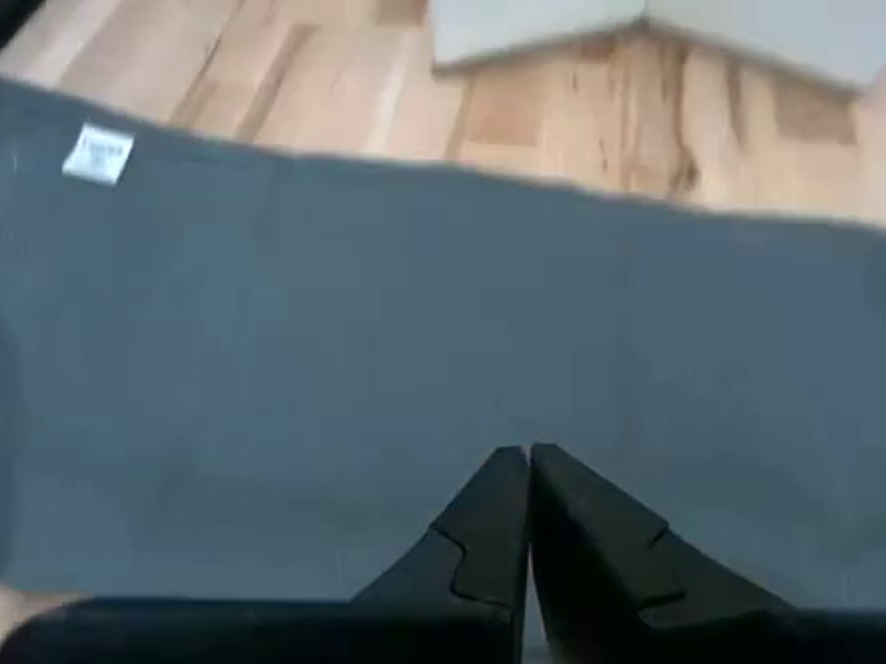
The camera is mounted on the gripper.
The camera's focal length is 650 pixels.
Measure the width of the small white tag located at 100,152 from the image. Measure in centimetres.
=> Just about 2.3 centimetres.
